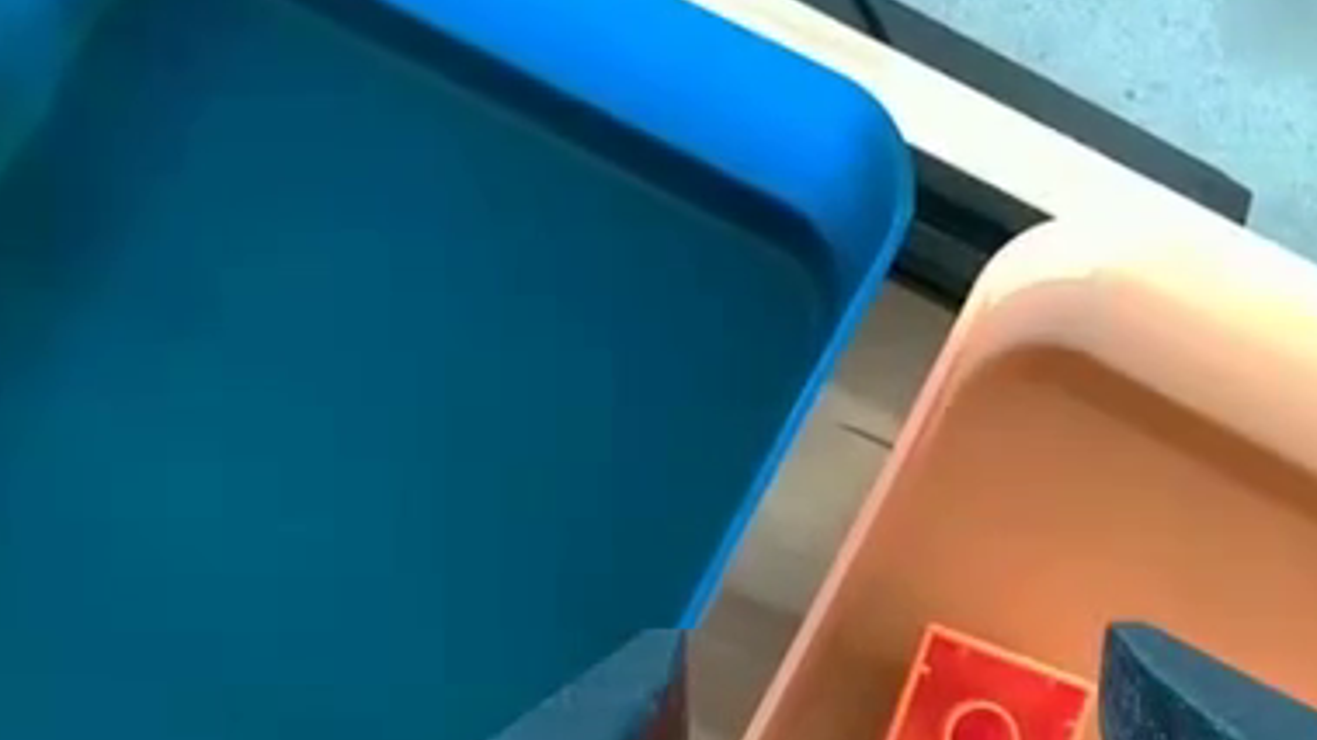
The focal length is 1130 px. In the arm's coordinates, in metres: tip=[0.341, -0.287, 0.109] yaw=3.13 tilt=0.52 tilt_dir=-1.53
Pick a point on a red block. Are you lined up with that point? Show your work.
Red block: at (992, 717)
Going straight down, the gripper lands at: (868, 665)
Error right in the picture ≈ 0.022 m
Error up in the picture ≈ -0.009 m
Picture right, in the arm's axes = (cos(yaw), sin(yaw)) = (cos(3.13), sin(3.13)) = (-1.000, 0.012)
Picture up, in the arm's axes = (-sin(yaw), cos(yaw)) = (-0.012, -1.000)
Move = error right · picture right + error up · picture up = 0.022 · (-1.000, 0.012) + (-0.009) · (-0.012, -1.000) = (-0.022, 0.009) m
Goal = tip + move = (0.341, -0.287) + (-0.022, 0.009) = (0.319, -0.278) m
Length of the move = √((-0.022)² + 0.009²) = 0.024 m
Lined up (within 0.02 m)? 0.024 ≥ 0.02, so no
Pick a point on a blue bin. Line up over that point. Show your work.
Blue bin: at (279, 251)
Going straight down, the gripper lands at: (868, 665)
Error right in the picture ≈ -0.122 m
Error up in the picture ≈ 0.085 m
Picture right, in the arm's axes = (cos(yaw), sin(yaw)) = (cos(3.13), sin(3.13)) = (-1.000, 0.012)
Picture up, in the arm's axes = (-sin(yaw), cos(yaw)) = (-0.012, -1.000)
Move = error right · picture right + error up · picture up = -0.122 · (-1.000, 0.012) + 0.085 · (-0.012, -1.000) = (0.121, -0.086) m
Goal = tip + move = (0.341, -0.287) + (0.121, -0.086) = (0.462, -0.373) m
Length of the move = √(0.121² + (-0.086)²) = 0.148 m
Lined up before the move (within 0.02 m)? 0.148 ≥ 0.02, so no
